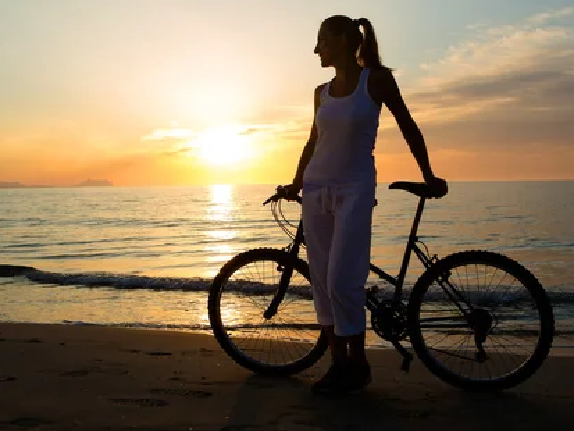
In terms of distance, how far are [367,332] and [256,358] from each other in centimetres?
302

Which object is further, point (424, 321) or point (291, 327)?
point (291, 327)

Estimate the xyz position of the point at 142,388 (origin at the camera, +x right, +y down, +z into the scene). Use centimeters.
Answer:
(-102, 122, 431)

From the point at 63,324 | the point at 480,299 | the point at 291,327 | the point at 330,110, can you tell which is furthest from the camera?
the point at 63,324

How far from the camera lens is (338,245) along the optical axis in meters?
3.93

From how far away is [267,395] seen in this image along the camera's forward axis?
4.12 m

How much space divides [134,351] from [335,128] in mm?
3278

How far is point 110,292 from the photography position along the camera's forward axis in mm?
12826

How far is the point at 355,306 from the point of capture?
13.2 feet

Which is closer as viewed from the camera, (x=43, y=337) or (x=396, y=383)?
(x=396, y=383)

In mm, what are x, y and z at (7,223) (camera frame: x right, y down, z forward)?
(-20042, 540, 44043)

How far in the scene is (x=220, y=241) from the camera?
30.6 metres

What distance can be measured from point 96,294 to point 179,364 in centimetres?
812

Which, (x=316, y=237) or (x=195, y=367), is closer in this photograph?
(x=316, y=237)

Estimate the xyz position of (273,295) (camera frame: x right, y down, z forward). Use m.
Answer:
(-0.11, 0.65, 4.93)

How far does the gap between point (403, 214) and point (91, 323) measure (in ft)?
145

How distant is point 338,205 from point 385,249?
21.7m

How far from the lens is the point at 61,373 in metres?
4.78

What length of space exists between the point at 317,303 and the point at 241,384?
33.3 inches

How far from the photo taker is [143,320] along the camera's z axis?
9.42 m

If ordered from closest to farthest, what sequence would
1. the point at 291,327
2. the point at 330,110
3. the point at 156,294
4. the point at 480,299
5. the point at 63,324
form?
the point at 330,110
the point at 480,299
the point at 291,327
the point at 63,324
the point at 156,294

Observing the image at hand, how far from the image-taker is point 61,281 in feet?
49.1

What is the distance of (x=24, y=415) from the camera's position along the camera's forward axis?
11.9 ft
